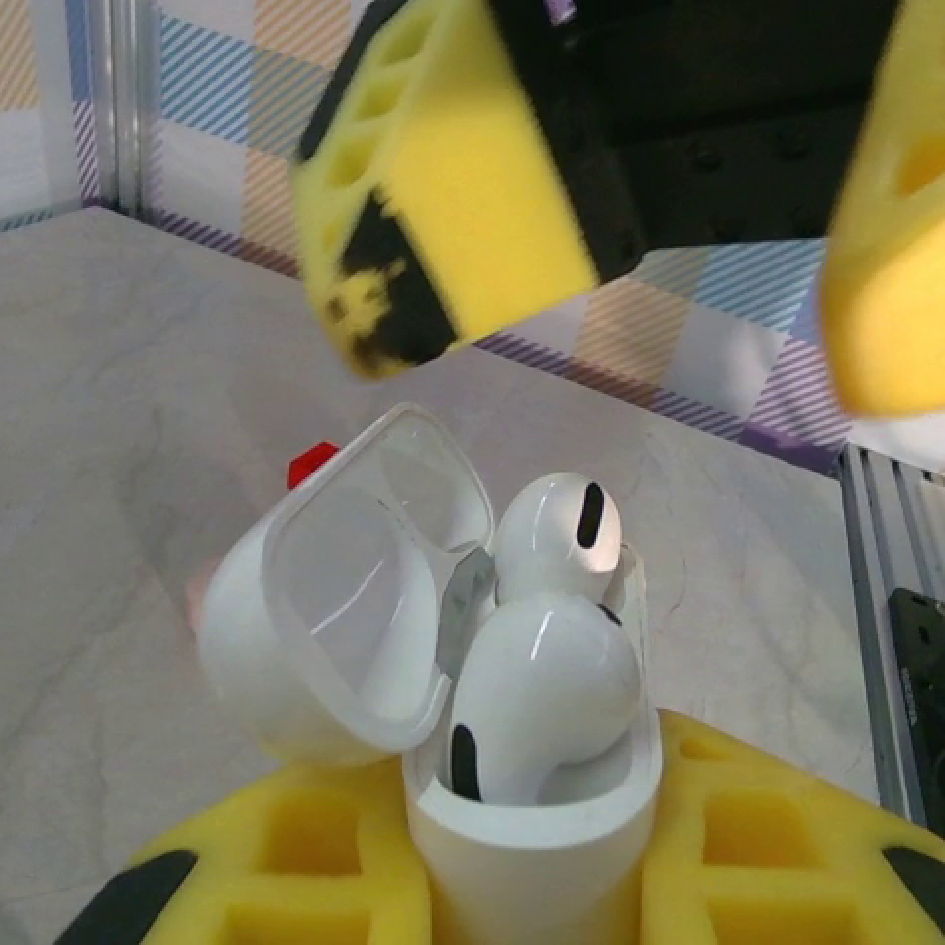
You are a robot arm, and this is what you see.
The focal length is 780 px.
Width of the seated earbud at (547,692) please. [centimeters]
1.5 centimeters.
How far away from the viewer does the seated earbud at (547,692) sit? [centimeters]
6.0 centimeters.
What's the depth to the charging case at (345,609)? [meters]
0.063 meters.
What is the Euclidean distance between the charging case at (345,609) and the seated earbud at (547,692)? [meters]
0.018 meters.
